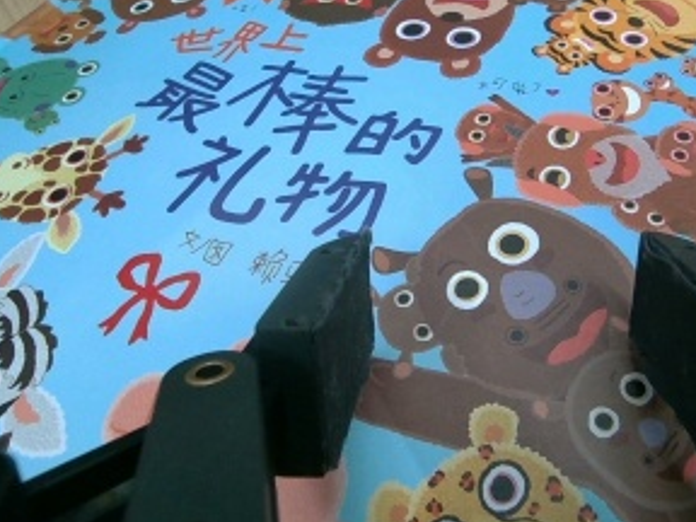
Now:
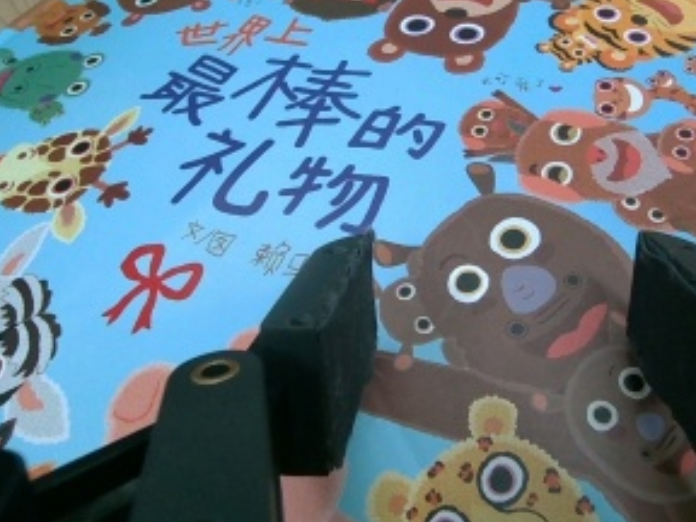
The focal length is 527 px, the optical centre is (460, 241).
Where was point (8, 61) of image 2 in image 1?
[2, 70]
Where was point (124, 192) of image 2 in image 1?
[119, 201]
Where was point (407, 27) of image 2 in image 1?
[402, 32]
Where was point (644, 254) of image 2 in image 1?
[647, 255]
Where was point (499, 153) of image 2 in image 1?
[496, 158]
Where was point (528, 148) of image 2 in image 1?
[525, 152]
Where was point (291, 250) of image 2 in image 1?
[288, 257]
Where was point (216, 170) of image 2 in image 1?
[212, 177]
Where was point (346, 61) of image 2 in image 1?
[342, 66]
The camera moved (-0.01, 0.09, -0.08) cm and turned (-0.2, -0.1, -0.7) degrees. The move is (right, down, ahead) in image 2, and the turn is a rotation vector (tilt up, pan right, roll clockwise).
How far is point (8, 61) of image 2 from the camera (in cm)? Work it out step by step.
In image 1: (2, 70)
Lens distortion: small
Corrected for the turn = (2, 70) rotated by (0.2, 0.1, 0.7) degrees = (5, 63)
Parallax in x = 5 − 8 = -3 px, too small to triangulate
Depth ≈ 18.6 cm
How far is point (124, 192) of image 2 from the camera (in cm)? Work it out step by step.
In image 1: (119, 201)
Lens distortion: small
Corrected for the turn = (119, 201) rotated by (0.2, 0.1, 0.7) degrees = (121, 195)
Parallax in x = 121 − 124 = -3 px, too small to triangulate
Depth ≈ 14.4 cm
